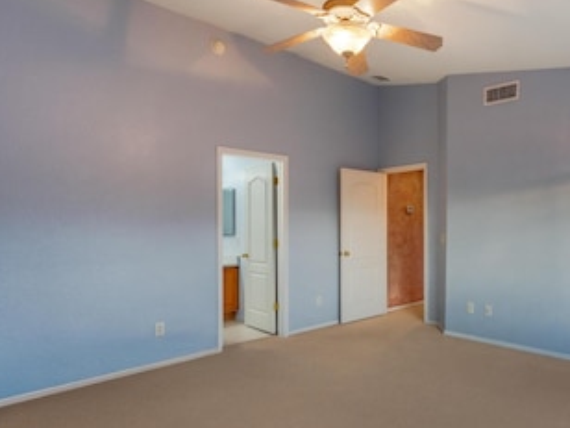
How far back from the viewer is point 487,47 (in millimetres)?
3674

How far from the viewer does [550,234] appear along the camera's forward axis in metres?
3.77

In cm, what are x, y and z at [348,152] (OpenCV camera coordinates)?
(88, -78, 572)

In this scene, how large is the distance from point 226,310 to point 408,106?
3.59 metres

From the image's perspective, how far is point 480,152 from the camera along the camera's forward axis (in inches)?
174

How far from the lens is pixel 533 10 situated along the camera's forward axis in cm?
286

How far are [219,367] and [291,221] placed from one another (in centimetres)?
180

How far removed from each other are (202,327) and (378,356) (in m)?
1.70

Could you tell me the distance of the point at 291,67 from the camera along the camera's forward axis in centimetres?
516

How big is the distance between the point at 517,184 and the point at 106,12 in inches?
152

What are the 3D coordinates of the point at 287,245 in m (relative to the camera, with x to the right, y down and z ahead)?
(0.10, 0.37, 5.16)

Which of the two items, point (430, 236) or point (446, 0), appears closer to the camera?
point (446, 0)

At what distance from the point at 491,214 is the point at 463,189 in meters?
0.43

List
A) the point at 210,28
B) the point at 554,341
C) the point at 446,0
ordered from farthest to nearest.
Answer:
the point at 210,28 > the point at 554,341 > the point at 446,0

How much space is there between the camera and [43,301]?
3.75m

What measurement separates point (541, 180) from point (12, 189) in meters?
4.28

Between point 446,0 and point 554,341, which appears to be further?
point 554,341

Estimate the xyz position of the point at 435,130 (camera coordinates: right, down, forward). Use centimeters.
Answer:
(189, -103, 525)

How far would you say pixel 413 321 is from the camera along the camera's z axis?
544 cm

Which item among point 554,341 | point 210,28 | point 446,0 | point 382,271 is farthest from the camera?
point 382,271

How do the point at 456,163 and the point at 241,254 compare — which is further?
the point at 241,254

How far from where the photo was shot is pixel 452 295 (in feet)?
15.2

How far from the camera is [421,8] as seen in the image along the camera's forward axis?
3.21 metres
